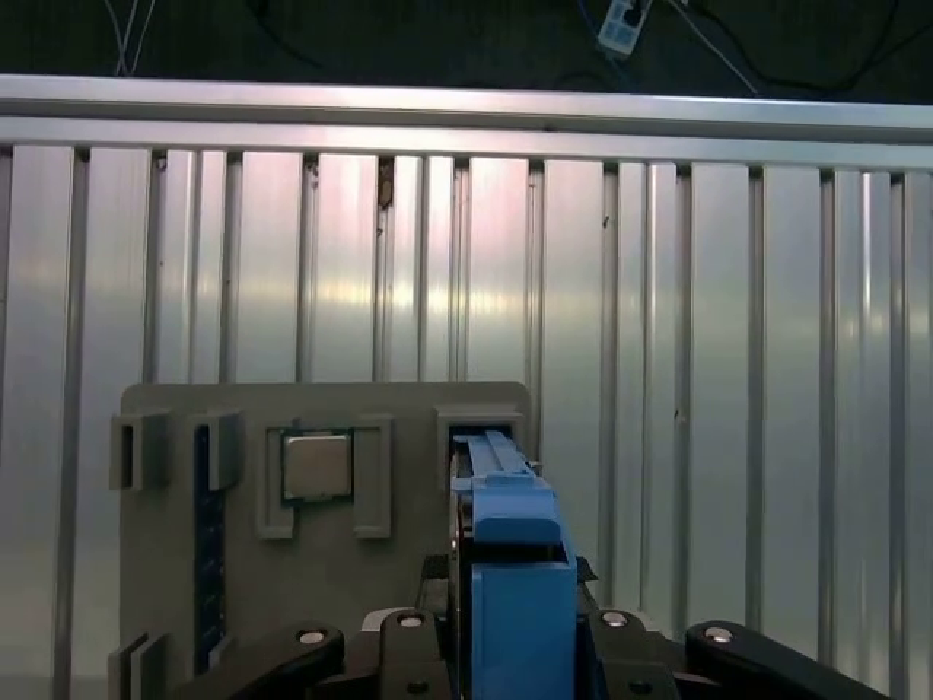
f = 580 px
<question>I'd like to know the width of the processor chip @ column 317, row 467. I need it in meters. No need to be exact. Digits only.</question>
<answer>0.03</answer>
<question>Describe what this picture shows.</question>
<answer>A black robot gripper holds a blue plastic connector over a grey board fitted with a processor chip and a dark blue strip, all on a grooved metal surface.</answer>
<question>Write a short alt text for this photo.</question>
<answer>Robot gripper holding a blue connector at a slot on a grey mock computer board.</answer>
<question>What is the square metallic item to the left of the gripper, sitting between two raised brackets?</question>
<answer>A computer processor chip</answer>
